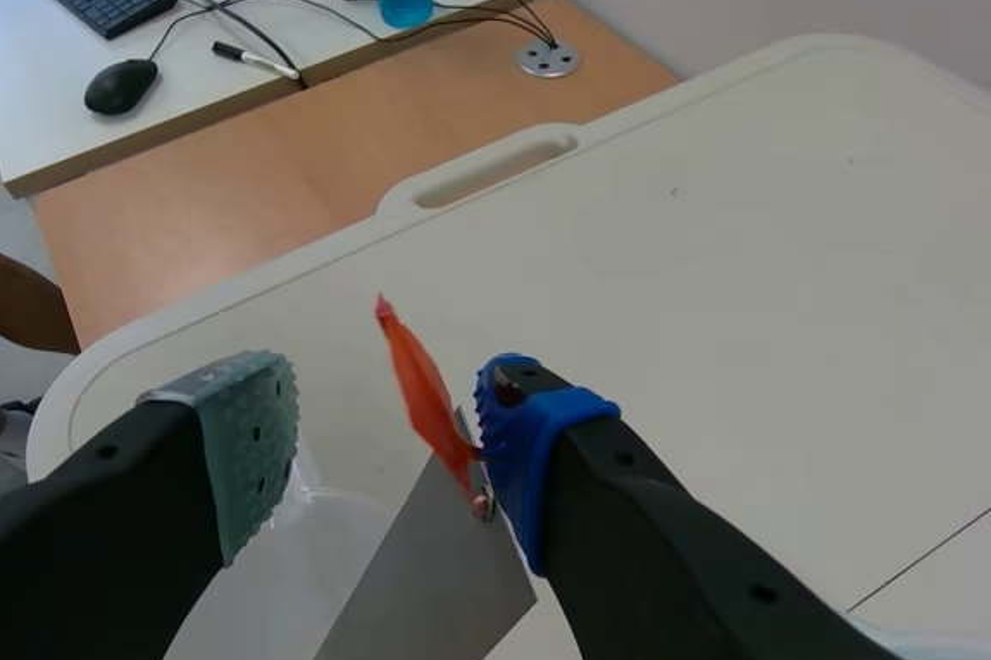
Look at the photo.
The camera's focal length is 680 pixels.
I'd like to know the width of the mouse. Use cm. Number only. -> 5.4
